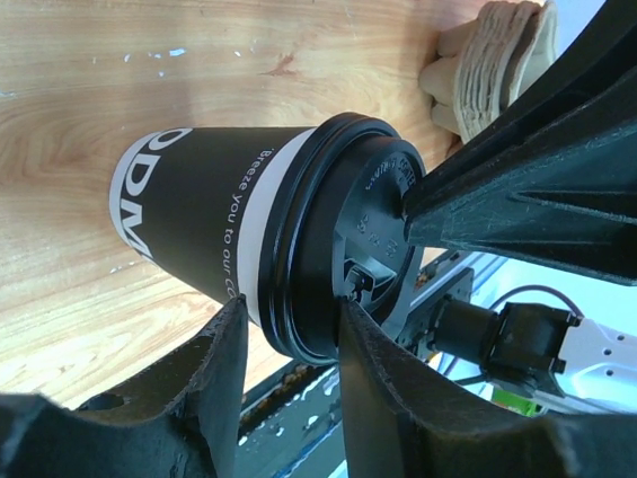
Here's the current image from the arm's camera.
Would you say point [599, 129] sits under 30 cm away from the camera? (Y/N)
Y

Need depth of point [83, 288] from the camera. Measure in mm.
Around 210 mm.

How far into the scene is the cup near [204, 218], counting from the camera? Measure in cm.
That's 16.4 cm.

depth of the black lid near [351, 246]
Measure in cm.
Approximately 15.0 cm.

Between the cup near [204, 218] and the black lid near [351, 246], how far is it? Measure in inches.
About 2.0 in apart.

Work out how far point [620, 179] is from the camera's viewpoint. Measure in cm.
Close to 15.1 cm.

